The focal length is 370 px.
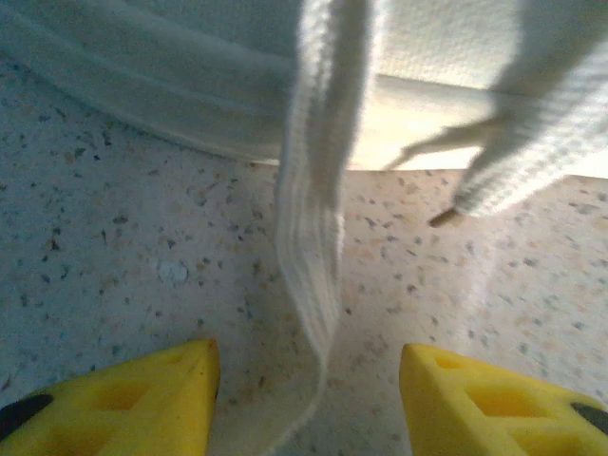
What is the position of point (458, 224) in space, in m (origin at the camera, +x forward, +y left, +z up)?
(0.103, -0.043, 0.001)

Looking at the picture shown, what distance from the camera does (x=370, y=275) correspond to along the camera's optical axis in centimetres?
10.2

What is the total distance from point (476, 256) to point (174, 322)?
86mm

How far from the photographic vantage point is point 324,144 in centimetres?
7.2

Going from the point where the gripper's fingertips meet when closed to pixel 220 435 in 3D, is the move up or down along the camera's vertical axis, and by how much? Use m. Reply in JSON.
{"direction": "down", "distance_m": 0.023}

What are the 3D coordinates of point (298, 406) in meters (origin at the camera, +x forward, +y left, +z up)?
(0.102, 0.001, -0.049)

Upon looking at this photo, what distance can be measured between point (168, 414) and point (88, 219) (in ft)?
0.198

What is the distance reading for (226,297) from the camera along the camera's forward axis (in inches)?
3.97

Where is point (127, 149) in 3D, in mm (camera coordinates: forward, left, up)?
(99, 47, 21)

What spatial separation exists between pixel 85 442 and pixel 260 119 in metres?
0.064

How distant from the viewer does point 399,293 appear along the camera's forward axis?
0.337 feet

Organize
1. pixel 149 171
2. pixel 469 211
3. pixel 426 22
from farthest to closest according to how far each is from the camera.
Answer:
pixel 149 171 → pixel 469 211 → pixel 426 22

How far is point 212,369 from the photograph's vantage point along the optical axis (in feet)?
0.293

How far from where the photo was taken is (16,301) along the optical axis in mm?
99

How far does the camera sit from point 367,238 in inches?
4.02

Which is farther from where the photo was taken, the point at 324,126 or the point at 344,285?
the point at 344,285

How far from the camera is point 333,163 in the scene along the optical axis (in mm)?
75

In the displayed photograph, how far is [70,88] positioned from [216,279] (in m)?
0.058

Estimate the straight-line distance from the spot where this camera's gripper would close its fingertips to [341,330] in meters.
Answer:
0.014

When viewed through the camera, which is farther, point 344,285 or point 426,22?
point 344,285

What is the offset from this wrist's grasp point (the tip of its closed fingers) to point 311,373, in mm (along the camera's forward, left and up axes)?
(9, -1, -6)

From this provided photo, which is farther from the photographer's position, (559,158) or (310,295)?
(310,295)

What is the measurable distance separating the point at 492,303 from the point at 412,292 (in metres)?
0.023

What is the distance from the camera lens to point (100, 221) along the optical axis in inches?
3.91

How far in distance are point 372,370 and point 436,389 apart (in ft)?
0.117

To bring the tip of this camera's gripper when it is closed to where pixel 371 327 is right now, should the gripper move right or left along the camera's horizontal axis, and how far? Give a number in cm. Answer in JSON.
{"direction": "right", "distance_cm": 1.8}

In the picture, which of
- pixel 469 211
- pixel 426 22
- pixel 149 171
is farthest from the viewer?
pixel 149 171
